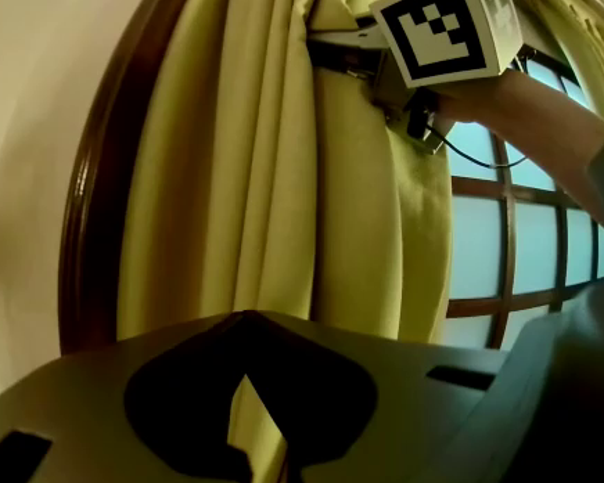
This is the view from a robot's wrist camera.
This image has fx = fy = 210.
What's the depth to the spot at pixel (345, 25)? 16.0 centimeters
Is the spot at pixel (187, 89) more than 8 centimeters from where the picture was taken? Yes
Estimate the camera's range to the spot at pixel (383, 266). 18.1 centimeters
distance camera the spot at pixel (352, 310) 17.6 centimeters
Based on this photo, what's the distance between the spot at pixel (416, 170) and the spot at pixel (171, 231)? 26.8 centimeters
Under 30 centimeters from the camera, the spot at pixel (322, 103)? Yes
